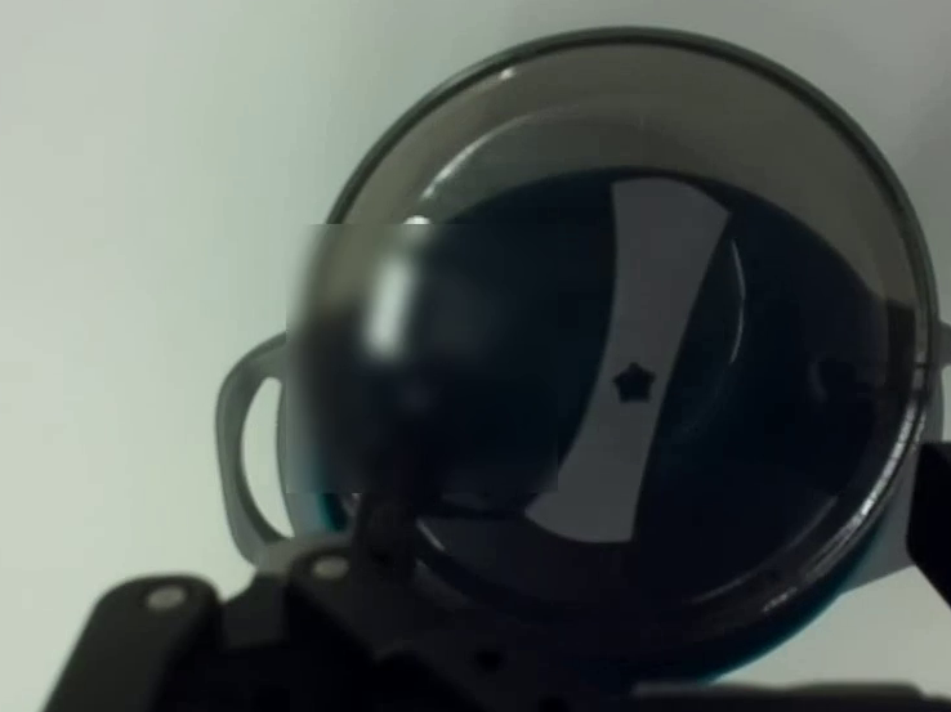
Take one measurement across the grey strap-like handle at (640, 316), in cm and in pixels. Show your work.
True size ≈ 6.4 cm
Edge pixels: (581, 539), (676, 181)
Size in the image = √((676 − 581)² + (539 − 181)²) = 370 px
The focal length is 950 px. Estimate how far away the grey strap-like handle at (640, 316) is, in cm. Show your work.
Depth = focal length × true size ÷ size in the image = 950 × 6.4 ÷ 370 = 16.4 cm
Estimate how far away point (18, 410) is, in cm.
26.3
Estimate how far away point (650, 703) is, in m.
0.095
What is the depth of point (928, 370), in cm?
16.8
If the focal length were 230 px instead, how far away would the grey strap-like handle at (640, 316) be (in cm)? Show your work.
Depth = focal length × true size ÷ size in the image = 230 × 6.4 ÷ 370 = 4.0 cm
